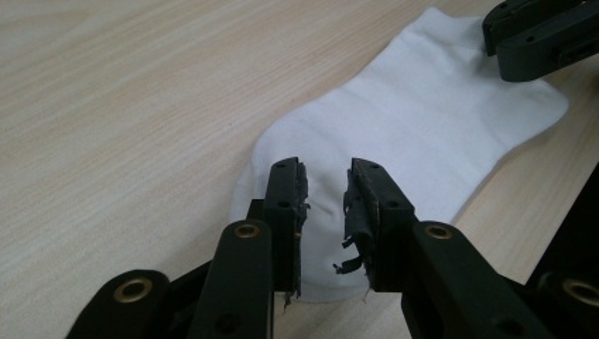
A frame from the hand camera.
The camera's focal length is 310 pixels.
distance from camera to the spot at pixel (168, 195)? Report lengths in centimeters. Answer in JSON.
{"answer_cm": 12.5}
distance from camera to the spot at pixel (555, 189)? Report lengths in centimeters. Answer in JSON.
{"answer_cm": 16.1}
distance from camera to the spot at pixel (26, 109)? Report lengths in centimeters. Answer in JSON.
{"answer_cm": 13.1}
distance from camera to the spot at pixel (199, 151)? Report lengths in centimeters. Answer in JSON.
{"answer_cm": 13.6}
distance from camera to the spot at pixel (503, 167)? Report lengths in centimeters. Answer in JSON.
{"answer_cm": 16.1}
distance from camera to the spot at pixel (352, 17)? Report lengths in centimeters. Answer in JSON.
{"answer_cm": 19.2}
